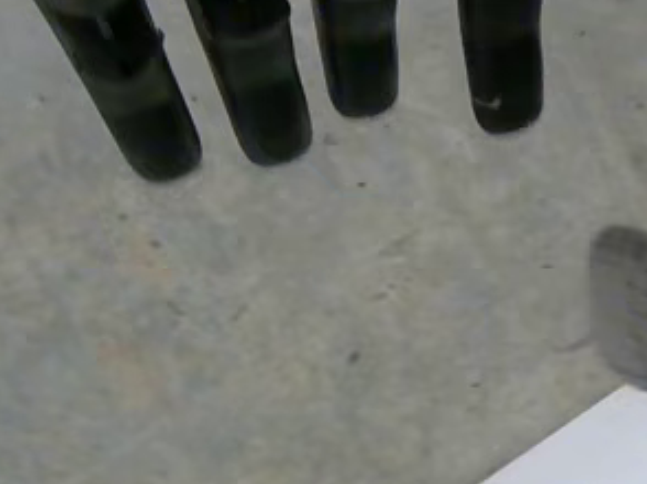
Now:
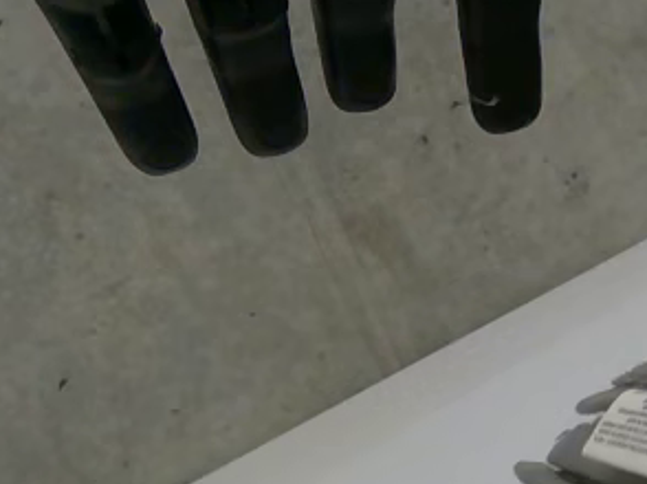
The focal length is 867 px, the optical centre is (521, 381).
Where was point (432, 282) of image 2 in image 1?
out of view
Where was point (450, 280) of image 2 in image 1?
out of view
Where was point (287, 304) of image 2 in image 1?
[583, 254]
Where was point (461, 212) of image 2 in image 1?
out of view
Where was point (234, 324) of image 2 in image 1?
[530, 280]
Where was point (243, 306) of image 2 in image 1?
[538, 259]
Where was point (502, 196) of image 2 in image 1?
out of view
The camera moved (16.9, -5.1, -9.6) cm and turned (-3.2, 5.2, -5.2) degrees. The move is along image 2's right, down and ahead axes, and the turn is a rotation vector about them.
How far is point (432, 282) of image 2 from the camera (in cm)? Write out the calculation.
Match in image 1: out of view, so can't triangulate
Depth by eye ≈ 68.0 cm
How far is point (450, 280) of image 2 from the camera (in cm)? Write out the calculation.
Match in image 1: out of view, so can't triangulate
Depth by eye ≈ 68.6 cm
